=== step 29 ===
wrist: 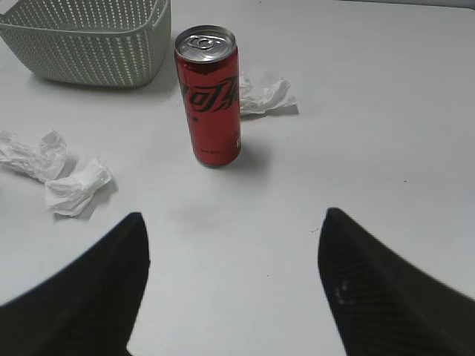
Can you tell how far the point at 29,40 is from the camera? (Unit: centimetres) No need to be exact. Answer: approx. 43 cm
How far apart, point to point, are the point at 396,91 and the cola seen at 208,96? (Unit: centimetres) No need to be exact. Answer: approx. 28 cm
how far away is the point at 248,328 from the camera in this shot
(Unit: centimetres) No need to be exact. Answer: approx. 30 cm
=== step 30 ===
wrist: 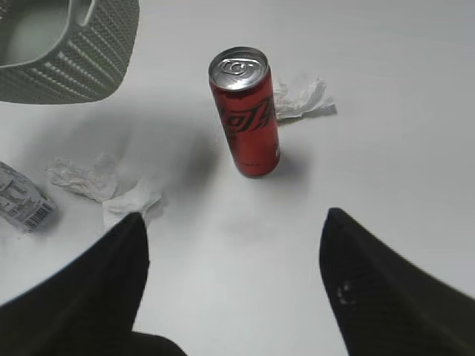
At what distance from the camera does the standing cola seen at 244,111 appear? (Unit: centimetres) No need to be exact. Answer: approx. 32 cm
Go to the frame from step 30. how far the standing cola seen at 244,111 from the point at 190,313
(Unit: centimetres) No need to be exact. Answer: approx. 20 cm
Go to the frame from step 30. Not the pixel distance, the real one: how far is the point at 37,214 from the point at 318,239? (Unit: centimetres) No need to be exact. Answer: approx. 31 cm
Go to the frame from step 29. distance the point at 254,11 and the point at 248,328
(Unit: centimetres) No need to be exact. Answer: approx. 49 cm
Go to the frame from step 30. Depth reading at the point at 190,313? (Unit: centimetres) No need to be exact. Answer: approx. 35 cm
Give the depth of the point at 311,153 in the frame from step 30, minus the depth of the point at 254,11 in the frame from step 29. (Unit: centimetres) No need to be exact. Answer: -18 cm
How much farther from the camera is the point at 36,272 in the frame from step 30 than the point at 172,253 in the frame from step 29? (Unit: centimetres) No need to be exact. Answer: 5 cm
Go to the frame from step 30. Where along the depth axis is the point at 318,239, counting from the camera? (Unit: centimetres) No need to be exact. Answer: approx. 36 cm
